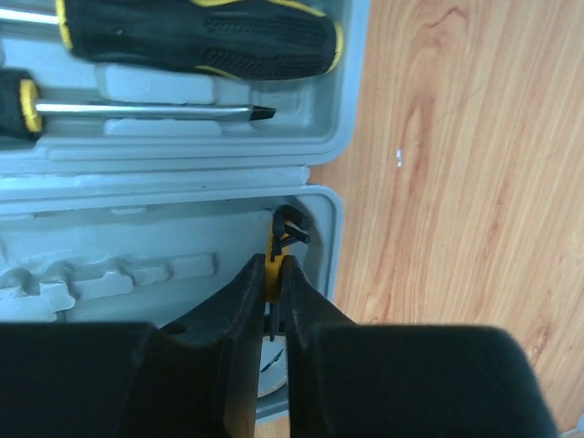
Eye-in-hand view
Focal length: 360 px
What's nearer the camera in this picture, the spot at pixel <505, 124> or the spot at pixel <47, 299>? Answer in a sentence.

Pretty sure it's the spot at pixel <47, 299>.

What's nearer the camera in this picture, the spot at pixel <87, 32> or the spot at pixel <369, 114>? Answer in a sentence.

Pretty sure it's the spot at pixel <87, 32>.

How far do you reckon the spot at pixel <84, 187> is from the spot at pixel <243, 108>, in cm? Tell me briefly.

5.8 centimetres

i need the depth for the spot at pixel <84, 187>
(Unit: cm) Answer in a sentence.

The depth is 10.9 centimetres.

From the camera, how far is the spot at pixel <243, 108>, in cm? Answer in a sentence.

I'd say 12.4 centimetres.

